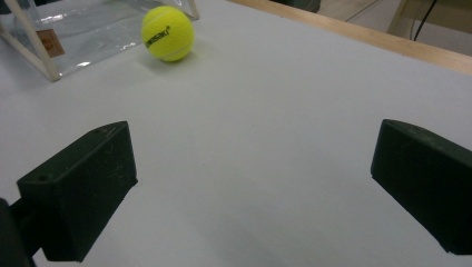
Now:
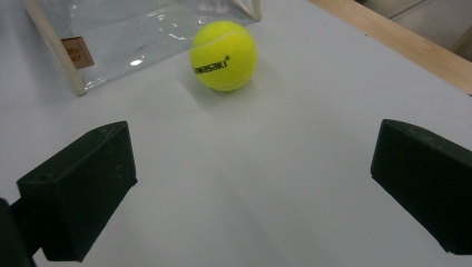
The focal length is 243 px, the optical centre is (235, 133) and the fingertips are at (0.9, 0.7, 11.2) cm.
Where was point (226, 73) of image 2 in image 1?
[169, 39]
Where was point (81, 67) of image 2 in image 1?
[54, 55]
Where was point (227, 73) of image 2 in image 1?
[170, 40]
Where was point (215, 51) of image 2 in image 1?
[158, 24]
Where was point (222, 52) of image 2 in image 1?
[163, 24]
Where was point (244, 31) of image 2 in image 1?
[179, 11]
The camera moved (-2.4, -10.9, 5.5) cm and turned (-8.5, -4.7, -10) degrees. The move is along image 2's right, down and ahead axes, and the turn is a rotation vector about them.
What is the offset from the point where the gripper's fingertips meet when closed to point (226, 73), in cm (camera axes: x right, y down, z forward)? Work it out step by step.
Same point in image 1: (169, 39)
Lens distortion: small
With the camera's turn undone = (169, 39) rotated by (8.5, 4.7, 10) degrees = (207, -12)
Disparity in y = -12 - 73 = -85 px
Pixels from centre = -12 - 133 = -145 px
Depth = (focal length * move down - pixels from centre * move ahead) / disparity = (243 * (-10.9) - (-145) * 5.5) / (-85) = (-2648.7 - (-797.5)) / (-85) = -1851.2 / (-85) = 21.8 cm
Right of the camera = (x - centre x) * depth / focal length = (226 - 235) * 21.8 / 243 = -0.8 cm
Down from the camera = (y - centre y) * depth / focal length = (73 - 133) * 21.8 / 243 = -5.4 cm
From the fingertips = (right, down, depth) - fingertips = (-0.8, -5.4, 21.8) - (0.9, 0.7, 11.2) = (-1.7, -6.1, 10.6) cm
Between the fingers? no
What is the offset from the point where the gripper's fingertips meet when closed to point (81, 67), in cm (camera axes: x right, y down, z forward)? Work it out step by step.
Same point in image 1: (54, 55)
Lens distortion: small
With the camera's turn undone = (54, 55) rotated by (8.5, 4.7, 10) degrees = (91, -11)
Disparity in y = -11 - 67 = -78 px
Pixels from centre = -11 - 133 = -144 px
Depth = (focal length * move down - pixels from centre * move ahead) / disparity = (243 * (-10.9) - (-144) * 5.5) / (-78) = (-2648.7 - (-792)) / (-78) = -1856.7 / (-78) = 23.8 cm
Right of the camera = (x - centre x) * depth / focal length = (81 - 235) * 23.8 / 243 = -15.1 cm
Down from the camera = (y - centre y) * depth / focal length = (67 - 133) * 23.8 / 243 = -6.5 cm
From the fingertips = (right, down, depth) - fingertips = (-15.1, -6.5, 23.8) - (0.9, 0.7, 11.2) = (-16.0, -7.2, 12.6) cm
Between the fingers? no
